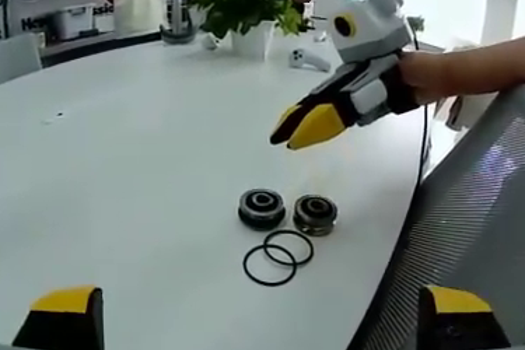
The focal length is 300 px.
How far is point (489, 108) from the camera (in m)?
0.286
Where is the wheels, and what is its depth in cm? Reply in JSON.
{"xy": [263, 207], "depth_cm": 26.9}
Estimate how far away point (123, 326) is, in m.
0.166
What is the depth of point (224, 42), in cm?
118.0
